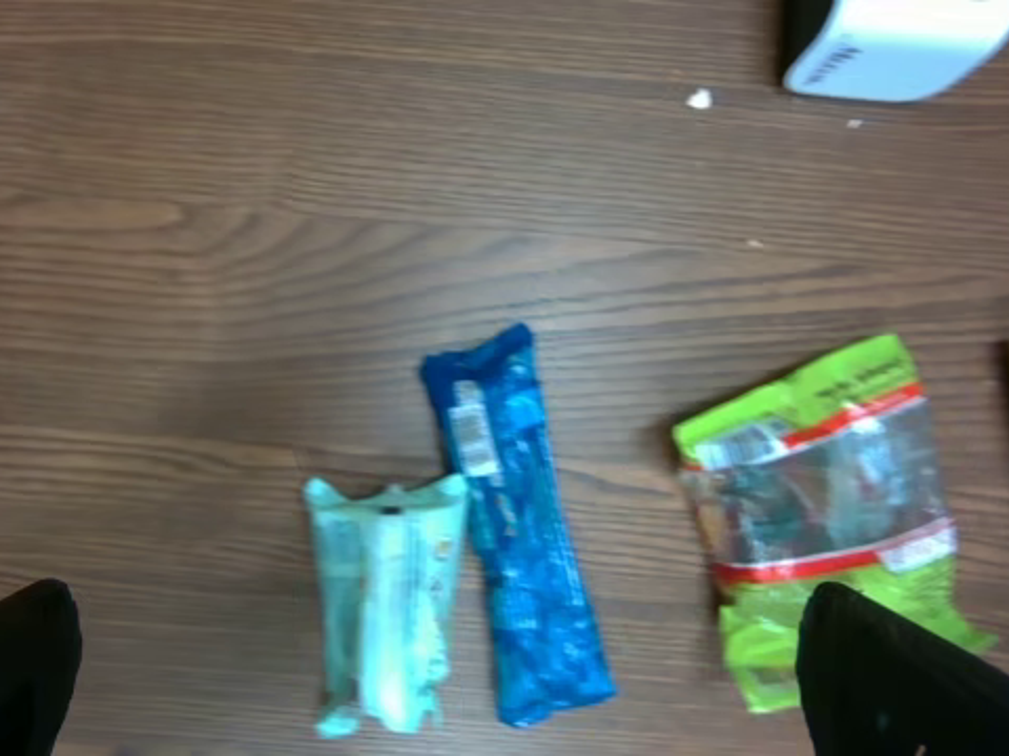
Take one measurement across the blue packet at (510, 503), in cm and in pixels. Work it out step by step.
Actual span ≈ 18.7 cm
Opposite edges: (474, 349), (558, 709)
Span in pixels = √((558 - 474)² + (709 - 349)²) = 370 px
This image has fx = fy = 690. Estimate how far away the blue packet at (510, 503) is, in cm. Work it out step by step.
Depth = focal length · actual span / span in pixels = 690 · 18.7 / 370 = 34.9 cm
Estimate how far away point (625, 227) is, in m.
0.373
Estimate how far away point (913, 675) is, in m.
0.069
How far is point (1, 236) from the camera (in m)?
0.356
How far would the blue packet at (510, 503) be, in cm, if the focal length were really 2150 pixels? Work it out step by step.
Depth = focal length · actual span / span in pixels = 2150 · 18.7 / 370 = 108.7 cm
